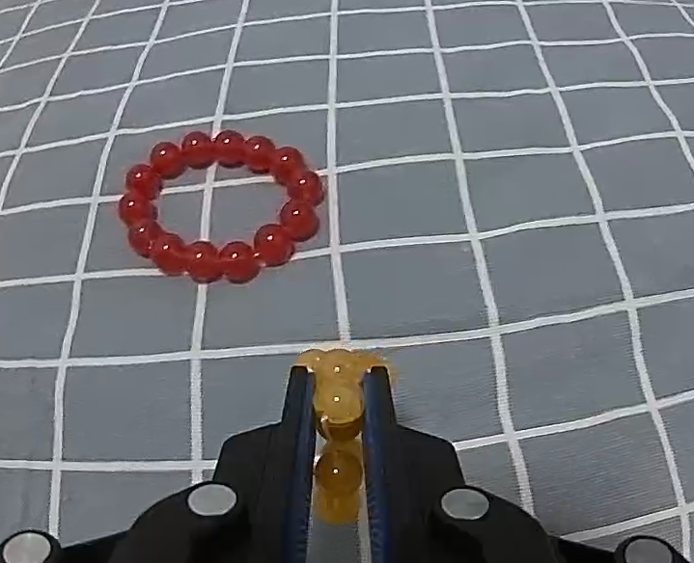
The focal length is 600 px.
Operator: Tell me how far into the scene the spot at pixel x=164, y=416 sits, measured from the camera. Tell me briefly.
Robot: The camera is 18.3 cm from the spot at pixel x=164, y=416.
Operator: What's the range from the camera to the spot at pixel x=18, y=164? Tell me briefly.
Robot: Looks like 24.3 cm.
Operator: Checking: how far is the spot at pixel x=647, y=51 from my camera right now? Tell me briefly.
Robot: Depth: 25.4 cm.
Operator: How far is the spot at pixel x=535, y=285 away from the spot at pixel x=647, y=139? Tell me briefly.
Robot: Straight line: 9.1 cm.
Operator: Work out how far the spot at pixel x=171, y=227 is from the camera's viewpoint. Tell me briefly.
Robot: Approximately 22.0 cm.
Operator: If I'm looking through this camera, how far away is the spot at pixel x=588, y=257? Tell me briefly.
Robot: Looks like 20.0 cm.
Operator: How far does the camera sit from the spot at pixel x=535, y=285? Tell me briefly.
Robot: I'd estimate 19.8 cm.
